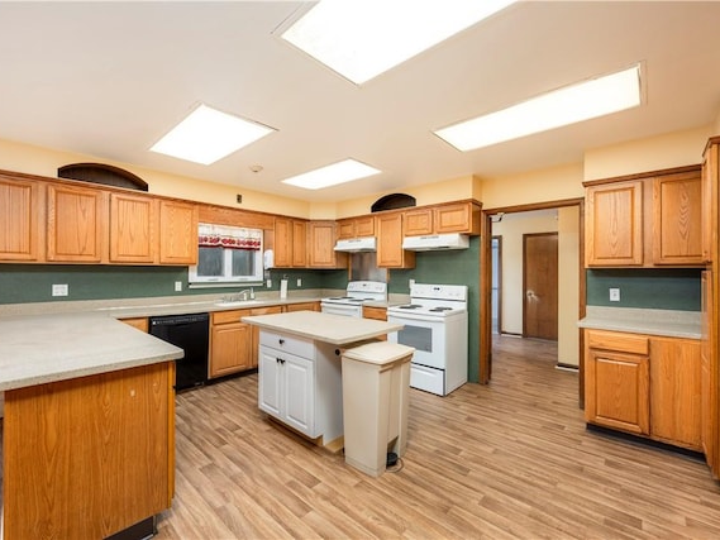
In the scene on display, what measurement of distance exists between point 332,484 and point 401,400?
0.72 meters

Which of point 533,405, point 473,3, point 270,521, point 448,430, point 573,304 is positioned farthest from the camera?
point 573,304

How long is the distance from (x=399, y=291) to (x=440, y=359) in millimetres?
1472

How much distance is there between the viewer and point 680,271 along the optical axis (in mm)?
2942

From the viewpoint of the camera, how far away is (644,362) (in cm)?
265

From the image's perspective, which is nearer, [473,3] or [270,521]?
[473,3]

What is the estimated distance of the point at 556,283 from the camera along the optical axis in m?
6.37

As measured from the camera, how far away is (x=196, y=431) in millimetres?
2688

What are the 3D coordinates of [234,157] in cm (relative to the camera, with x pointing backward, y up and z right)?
(-334, 118, -132)

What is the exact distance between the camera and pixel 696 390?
2.49 meters

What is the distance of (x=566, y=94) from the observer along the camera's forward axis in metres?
2.25

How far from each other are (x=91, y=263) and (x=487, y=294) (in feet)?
14.9

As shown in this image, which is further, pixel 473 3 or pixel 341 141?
pixel 341 141

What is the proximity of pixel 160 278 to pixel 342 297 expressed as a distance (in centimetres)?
273

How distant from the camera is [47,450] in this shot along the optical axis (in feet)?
4.46

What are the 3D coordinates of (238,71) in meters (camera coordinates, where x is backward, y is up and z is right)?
(-1.89, 1.18, -0.73)

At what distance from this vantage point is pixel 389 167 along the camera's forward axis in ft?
12.2

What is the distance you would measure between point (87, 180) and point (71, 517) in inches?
131

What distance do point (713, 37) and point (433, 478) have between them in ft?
9.57

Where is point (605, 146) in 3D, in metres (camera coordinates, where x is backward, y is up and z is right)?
(-3.09, 1.14, 2.25)

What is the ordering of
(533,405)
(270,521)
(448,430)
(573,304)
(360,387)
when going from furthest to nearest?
(573,304) > (533,405) > (448,430) > (360,387) > (270,521)

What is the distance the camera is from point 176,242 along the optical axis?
3.85 m

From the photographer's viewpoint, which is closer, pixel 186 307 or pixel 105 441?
pixel 105 441
